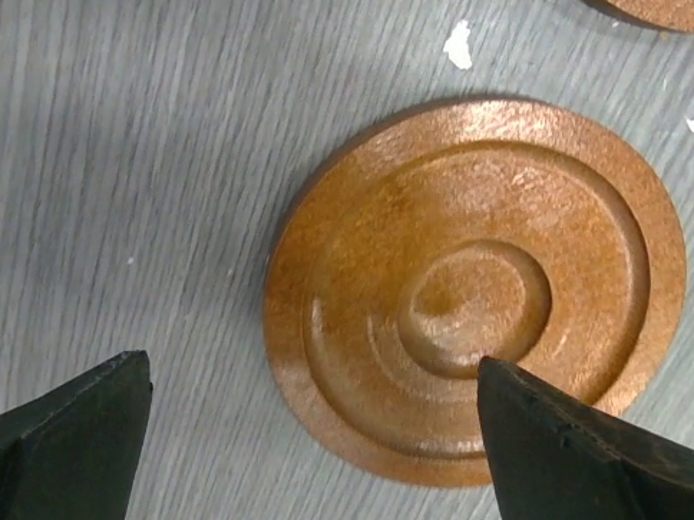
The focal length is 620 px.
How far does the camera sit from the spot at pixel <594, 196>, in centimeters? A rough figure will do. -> 15 centimeters
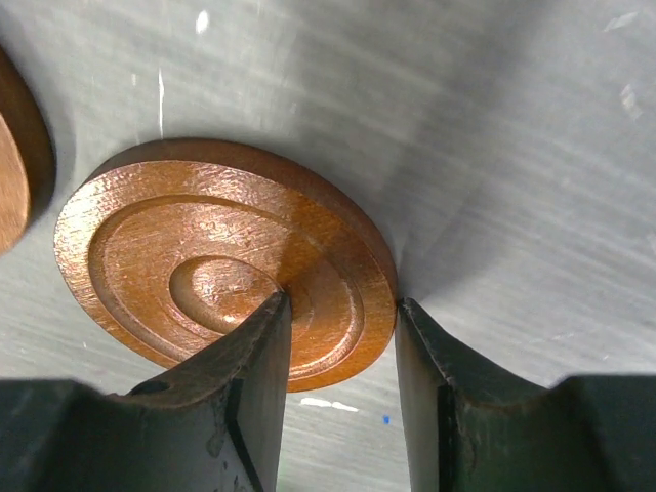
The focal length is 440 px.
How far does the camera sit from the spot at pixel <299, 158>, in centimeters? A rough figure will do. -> 12 centimeters
